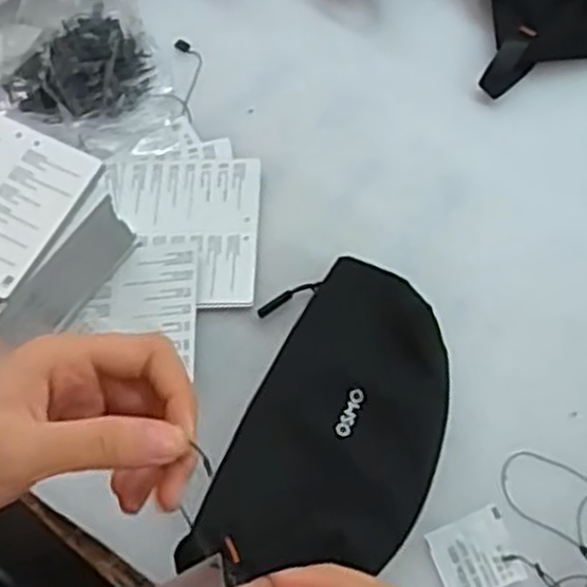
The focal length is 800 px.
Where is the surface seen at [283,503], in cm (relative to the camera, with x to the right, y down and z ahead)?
(-0.4, 9.9, 39.4)

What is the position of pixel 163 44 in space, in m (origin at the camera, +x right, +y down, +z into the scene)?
(-0.093, -0.177, 0.561)

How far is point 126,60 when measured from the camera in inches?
21.08

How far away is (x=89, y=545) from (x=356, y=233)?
0.235 m

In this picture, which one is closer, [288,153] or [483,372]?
[483,372]

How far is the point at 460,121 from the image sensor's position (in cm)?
53.3

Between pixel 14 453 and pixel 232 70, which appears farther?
pixel 232 70

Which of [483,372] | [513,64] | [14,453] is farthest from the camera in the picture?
[513,64]

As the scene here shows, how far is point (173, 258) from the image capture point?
500 millimetres

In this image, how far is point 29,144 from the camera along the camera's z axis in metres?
0.459

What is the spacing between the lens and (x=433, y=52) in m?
0.549

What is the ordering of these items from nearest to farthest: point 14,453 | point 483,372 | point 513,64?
1. point 14,453
2. point 483,372
3. point 513,64

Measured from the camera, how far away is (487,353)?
0.477 m

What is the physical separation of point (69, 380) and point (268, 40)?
32.9 centimetres

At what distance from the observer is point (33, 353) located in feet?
1.045

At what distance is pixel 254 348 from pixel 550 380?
17.6 centimetres

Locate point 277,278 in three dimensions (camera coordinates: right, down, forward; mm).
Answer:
(-10, -10, 493)

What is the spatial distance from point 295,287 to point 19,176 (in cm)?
16.9

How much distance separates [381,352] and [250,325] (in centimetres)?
9.4

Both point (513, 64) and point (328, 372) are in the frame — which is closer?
point (328, 372)

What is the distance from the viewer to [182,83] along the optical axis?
0.551 metres

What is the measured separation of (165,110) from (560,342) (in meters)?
0.299

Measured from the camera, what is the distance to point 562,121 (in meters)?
0.526
